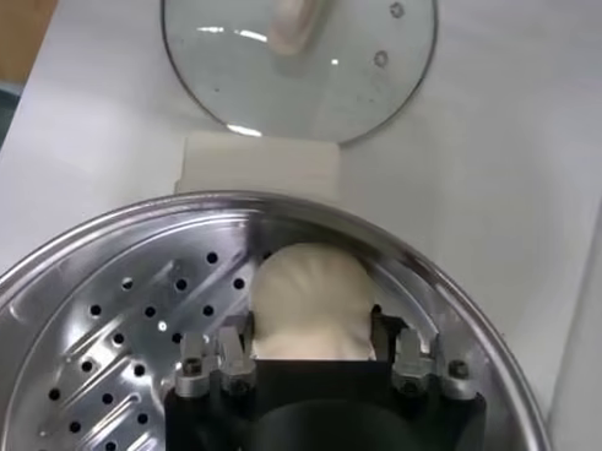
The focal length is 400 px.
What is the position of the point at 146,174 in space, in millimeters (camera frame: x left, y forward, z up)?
(154, 396, 51)

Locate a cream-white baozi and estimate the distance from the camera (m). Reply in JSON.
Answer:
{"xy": [312, 300], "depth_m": 0.230}

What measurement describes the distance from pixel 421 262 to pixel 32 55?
4.251 ft

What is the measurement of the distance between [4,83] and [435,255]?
103.4cm

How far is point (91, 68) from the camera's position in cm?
40.4

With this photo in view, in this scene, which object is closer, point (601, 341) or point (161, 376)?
point (161, 376)

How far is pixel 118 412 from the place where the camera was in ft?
0.771

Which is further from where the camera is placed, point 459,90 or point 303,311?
point 459,90

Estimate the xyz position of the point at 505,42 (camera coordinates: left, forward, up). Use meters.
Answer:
(-0.215, 0.423, 0.192)

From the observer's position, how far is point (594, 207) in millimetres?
416

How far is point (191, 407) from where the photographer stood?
136 millimetres

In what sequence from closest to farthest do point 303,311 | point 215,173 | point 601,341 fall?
1. point 215,173
2. point 303,311
3. point 601,341

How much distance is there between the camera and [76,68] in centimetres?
40.3

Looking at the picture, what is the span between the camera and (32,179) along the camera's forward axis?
1.282 feet

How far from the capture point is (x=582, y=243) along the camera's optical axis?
16.23 inches

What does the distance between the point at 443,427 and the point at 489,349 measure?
0.205 ft

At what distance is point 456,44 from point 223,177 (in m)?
0.342

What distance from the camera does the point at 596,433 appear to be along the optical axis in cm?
34.6
